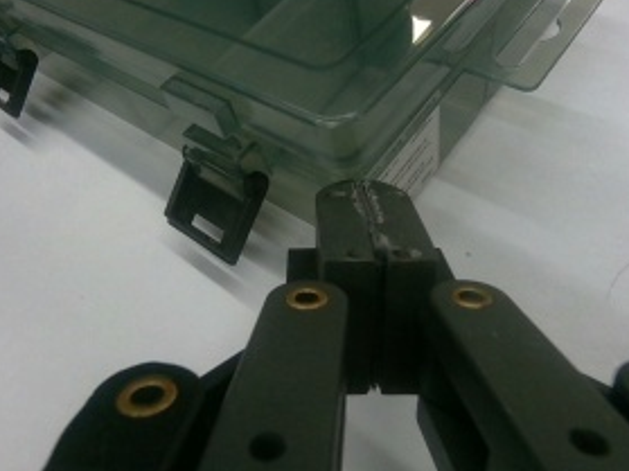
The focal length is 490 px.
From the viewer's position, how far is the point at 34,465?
12.4cm

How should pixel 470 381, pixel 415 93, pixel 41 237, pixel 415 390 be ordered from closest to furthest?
pixel 470 381 < pixel 415 390 < pixel 415 93 < pixel 41 237

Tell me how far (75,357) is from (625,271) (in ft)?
0.485

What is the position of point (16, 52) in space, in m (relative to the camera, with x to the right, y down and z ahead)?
(-0.107, -0.066, 0.177)

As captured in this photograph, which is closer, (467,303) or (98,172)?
(467,303)

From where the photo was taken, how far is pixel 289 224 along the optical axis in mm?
147

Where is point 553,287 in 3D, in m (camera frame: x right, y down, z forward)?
(0.060, 0.013, 0.122)

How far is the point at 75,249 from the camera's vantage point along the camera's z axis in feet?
0.523

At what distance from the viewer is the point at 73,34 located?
0.148 m

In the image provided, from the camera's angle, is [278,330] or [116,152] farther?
[116,152]

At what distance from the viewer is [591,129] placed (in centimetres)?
14.5

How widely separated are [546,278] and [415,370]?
59mm

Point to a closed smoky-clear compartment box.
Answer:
[298,43]

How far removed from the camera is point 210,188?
13.4 centimetres

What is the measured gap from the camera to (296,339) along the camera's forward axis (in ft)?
0.216

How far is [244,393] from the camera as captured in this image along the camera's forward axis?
0.187ft

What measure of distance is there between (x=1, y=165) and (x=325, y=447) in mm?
192

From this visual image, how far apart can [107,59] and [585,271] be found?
0.145m
